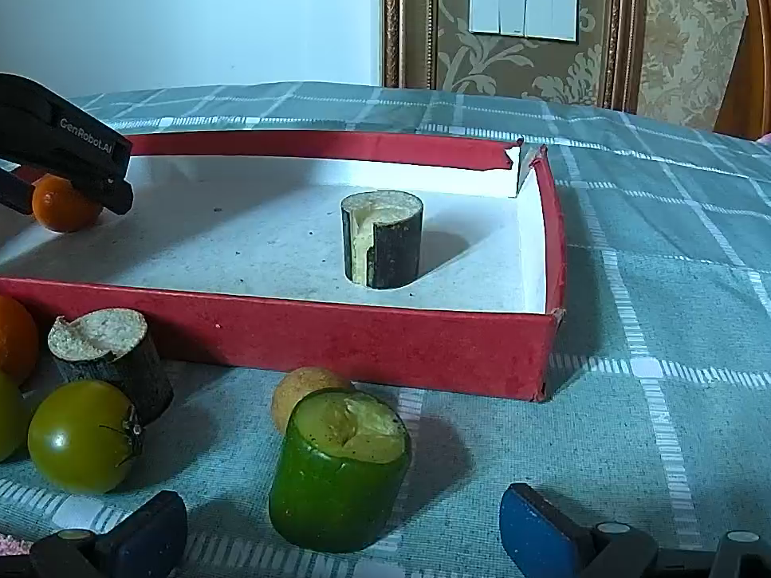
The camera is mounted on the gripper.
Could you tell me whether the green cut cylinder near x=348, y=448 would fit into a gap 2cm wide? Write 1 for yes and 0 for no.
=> 0
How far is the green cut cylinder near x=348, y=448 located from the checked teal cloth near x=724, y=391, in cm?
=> They're about 16cm apart.
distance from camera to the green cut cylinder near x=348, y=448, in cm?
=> Roughly 15cm from the viewpoint.
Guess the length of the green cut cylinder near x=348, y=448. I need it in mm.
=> I'd put the green cut cylinder near x=348, y=448 at 44mm.
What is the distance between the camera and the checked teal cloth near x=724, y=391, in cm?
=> About 20cm from the camera.
